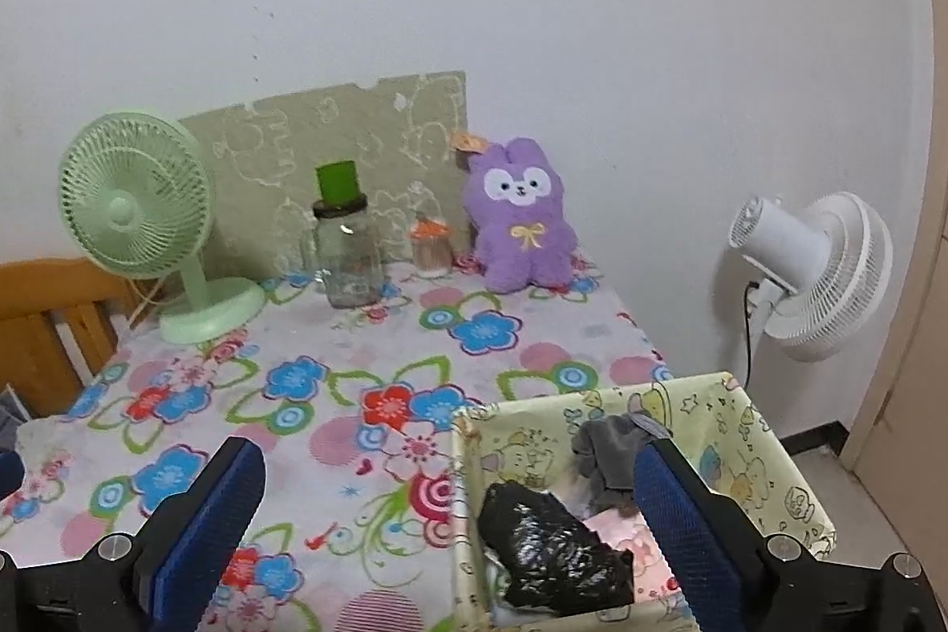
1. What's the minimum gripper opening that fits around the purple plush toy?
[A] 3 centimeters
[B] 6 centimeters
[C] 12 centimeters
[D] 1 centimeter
[C]
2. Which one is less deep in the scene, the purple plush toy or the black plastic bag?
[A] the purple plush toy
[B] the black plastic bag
[B]
